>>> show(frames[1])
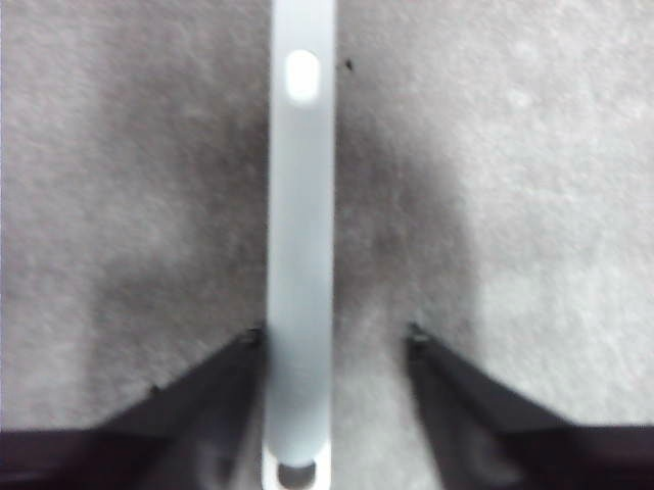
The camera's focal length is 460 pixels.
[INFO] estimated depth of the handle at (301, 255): 124 mm.
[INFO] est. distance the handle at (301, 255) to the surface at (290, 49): 61 mm.
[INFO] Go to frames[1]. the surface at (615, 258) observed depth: 175 mm.
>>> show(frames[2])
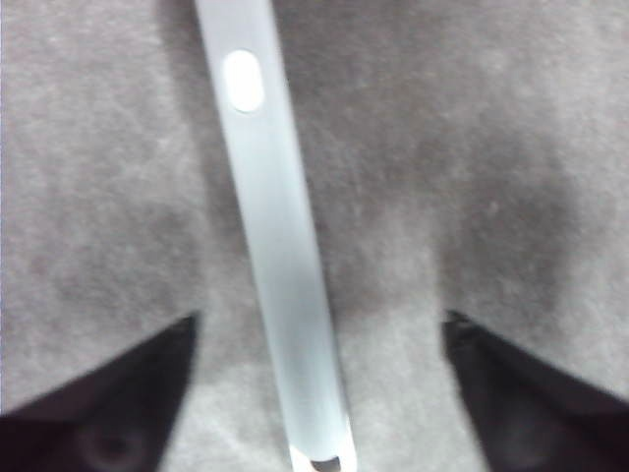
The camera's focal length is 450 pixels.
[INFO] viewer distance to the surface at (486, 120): 142 mm.
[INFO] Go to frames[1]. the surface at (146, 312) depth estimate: 137 mm.
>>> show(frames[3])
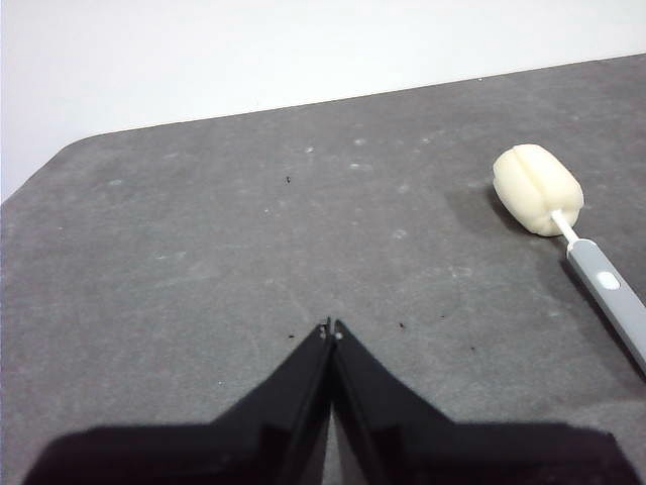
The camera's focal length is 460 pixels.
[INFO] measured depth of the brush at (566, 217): 344 mm.
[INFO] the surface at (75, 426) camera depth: 261 mm.
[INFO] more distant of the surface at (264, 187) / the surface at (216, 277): The surface at (264, 187).
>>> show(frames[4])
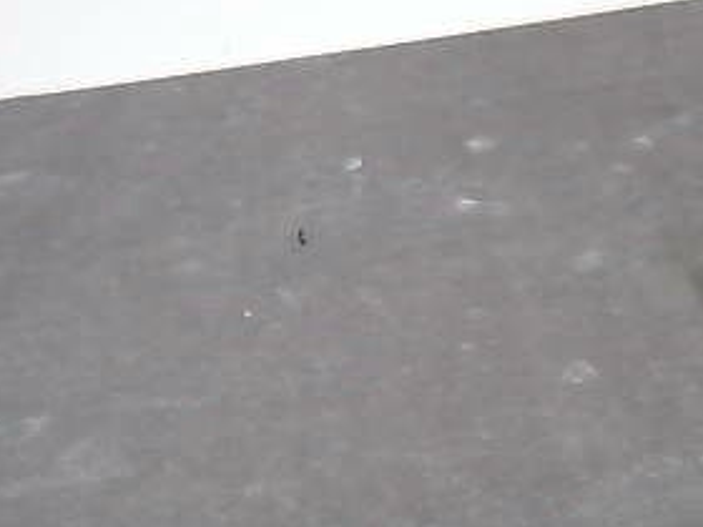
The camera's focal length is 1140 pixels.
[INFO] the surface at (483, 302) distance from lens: 438 mm.
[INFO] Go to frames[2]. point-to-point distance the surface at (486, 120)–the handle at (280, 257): 79 mm.
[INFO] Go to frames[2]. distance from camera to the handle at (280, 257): 127 mm.
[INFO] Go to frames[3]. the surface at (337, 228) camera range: 405 mm.
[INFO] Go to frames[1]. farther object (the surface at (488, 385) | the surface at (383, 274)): The surface at (383, 274).
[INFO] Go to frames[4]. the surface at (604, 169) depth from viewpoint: 533 mm.
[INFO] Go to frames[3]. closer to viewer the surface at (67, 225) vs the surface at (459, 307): The surface at (459, 307).
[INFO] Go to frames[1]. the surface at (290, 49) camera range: 135 mm.
